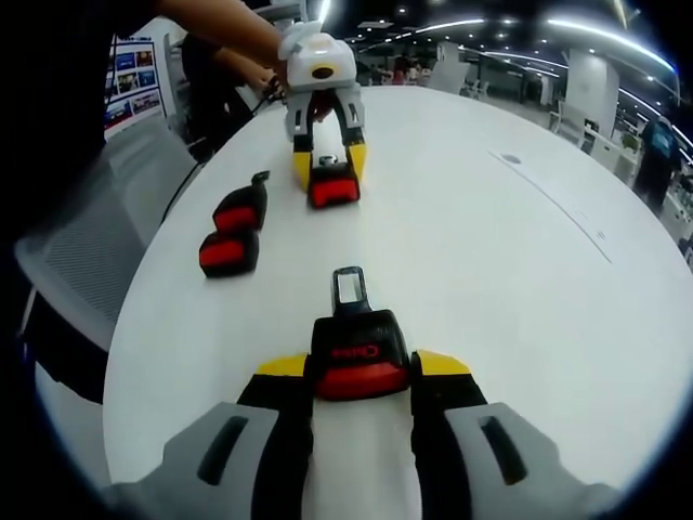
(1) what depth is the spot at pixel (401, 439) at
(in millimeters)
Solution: 96 mm.
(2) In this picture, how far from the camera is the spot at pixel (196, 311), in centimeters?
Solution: 16.6 cm.
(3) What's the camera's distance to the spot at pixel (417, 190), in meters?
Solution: 0.269 m.
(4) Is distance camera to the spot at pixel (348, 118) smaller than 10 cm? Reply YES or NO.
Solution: NO.
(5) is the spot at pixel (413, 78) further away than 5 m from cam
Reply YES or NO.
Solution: NO.
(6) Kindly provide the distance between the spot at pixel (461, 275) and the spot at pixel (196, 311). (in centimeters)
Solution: 23.1 cm.
